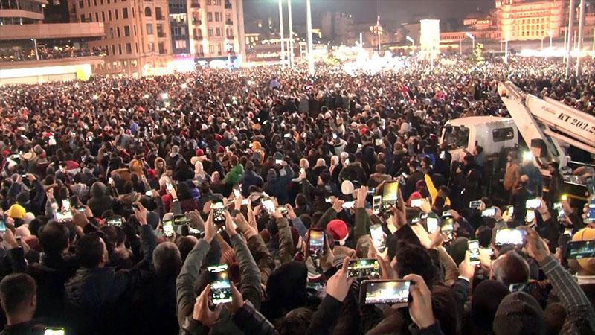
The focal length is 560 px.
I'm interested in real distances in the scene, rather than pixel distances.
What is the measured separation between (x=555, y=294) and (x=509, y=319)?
4.02 feet

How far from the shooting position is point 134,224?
22.2 ft

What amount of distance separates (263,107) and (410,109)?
6074 millimetres

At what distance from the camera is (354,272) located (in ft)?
12.6

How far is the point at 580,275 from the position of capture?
14.1ft

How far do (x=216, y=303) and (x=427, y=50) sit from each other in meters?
52.4

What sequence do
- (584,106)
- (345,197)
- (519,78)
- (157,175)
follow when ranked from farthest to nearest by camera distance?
(519,78) > (584,106) > (157,175) > (345,197)

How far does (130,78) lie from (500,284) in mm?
52166

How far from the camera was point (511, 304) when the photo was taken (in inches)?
125

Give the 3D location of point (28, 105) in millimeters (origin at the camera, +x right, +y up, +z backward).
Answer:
(-13249, 3060, -27781)

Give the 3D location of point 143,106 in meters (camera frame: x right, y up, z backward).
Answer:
(-6.72, 2.67, -24.55)

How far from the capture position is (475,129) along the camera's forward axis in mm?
12516

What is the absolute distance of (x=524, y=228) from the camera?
200 inches

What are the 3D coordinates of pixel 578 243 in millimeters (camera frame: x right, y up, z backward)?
(2062, -560, -4141)

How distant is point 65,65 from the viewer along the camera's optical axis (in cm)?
6059

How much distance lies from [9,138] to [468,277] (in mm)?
15153

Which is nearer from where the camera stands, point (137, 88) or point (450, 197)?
point (450, 197)

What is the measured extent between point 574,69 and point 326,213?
40.6 m

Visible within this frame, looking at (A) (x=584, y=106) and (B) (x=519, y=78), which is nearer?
(A) (x=584, y=106)

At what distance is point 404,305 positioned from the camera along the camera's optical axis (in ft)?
10.1

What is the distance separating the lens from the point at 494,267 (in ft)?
13.5

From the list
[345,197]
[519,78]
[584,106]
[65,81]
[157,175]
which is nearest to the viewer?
[345,197]

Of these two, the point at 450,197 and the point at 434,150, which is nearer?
the point at 450,197
